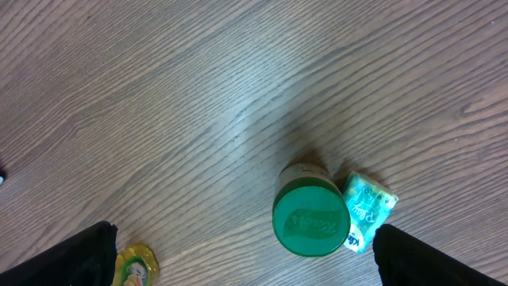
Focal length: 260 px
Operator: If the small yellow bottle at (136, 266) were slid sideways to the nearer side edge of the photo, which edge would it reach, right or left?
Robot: Left
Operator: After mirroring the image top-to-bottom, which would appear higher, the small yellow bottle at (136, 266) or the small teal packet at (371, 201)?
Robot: The small yellow bottle
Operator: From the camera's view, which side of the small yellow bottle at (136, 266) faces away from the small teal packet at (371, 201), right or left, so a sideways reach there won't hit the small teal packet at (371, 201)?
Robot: Left
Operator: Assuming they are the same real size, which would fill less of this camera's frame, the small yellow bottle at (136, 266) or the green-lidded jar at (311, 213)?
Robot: The small yellow bottle
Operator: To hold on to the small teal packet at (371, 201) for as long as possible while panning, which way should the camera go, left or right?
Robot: Right
